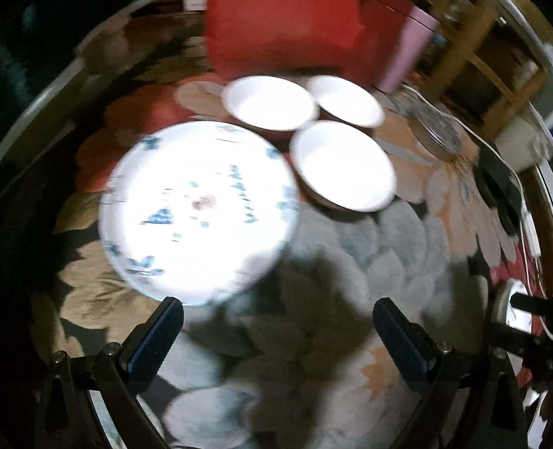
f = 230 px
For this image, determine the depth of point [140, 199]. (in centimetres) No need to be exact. 20 cm
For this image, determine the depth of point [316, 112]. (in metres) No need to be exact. 0.26 m
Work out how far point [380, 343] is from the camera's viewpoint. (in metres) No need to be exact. 0.20 m
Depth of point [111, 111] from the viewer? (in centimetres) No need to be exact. 25 cm
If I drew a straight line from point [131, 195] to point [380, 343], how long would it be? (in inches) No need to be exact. 12 in
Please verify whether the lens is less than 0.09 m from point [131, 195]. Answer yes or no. no
